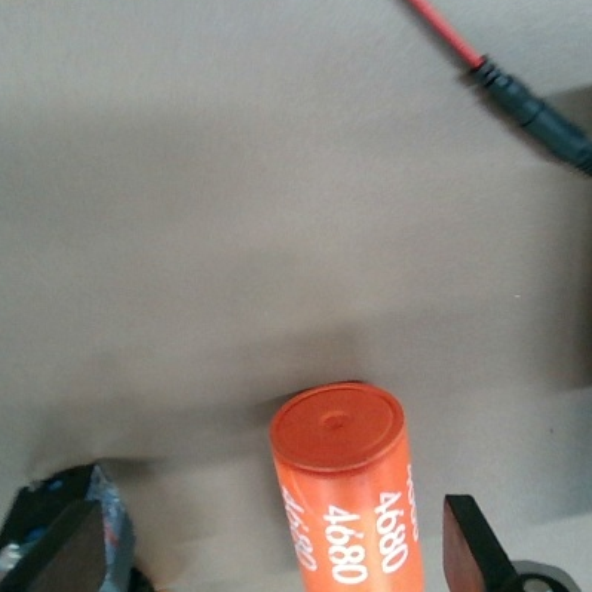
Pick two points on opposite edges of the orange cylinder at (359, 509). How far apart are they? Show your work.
Real size: about 4.3 cm
Edge pixels: (288, 521), (412, 501)
Size in the image = sqrt((412 - 288)^2 + (521 - 501)^2) = 126 px
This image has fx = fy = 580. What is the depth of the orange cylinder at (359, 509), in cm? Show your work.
Depth = focal length * real size / size in the image = 580 * 4.3 / 126 = 19.8 cm
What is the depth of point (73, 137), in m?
0.165
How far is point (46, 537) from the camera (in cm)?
12.6
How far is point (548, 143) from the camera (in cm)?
18.6
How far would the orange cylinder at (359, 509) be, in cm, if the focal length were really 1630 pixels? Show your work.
Depth = focal length * real size / size in the image = 1630 * 4.3 / 126 = 55.6 cm
